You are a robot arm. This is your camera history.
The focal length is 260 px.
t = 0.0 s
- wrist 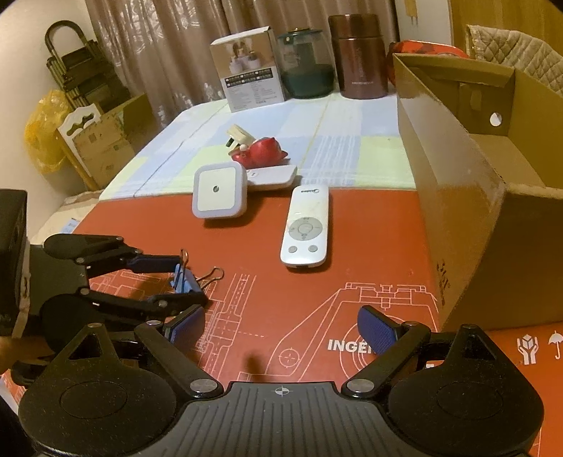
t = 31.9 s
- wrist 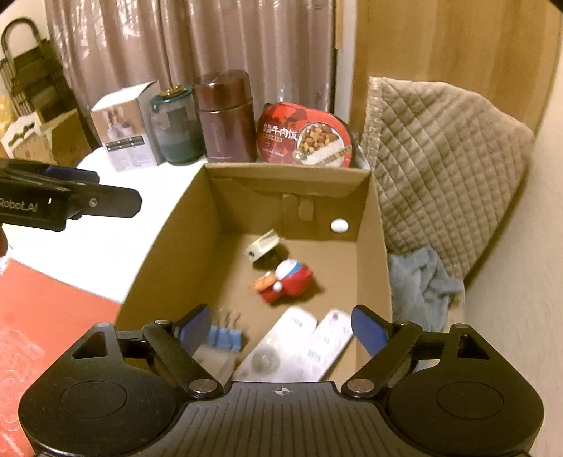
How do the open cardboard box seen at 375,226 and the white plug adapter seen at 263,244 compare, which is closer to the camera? The open cardboard box.
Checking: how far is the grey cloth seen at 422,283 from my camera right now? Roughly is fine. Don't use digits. Fifty-four centimetres.
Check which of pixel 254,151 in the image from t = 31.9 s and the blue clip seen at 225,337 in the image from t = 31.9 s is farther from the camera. Pixel 254,151 in the image from t = 31.9 s.
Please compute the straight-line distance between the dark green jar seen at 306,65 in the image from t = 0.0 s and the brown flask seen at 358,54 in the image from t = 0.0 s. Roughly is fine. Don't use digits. Twelve centimetres.
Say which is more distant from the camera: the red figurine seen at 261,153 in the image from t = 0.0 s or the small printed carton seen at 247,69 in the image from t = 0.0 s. The small printed carton.
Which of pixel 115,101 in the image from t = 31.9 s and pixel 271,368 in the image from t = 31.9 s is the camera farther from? Pixel 115,101 in the image from t = 31.9 s.
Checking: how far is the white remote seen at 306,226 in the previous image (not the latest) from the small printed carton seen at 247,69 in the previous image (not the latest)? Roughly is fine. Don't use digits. Forty-five centimetres.
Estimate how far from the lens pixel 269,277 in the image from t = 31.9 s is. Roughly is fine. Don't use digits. Thirty-one centimetres.
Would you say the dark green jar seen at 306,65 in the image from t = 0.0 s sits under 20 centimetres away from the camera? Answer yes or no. No.
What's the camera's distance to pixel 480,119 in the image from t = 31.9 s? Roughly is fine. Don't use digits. Forty centimetres.
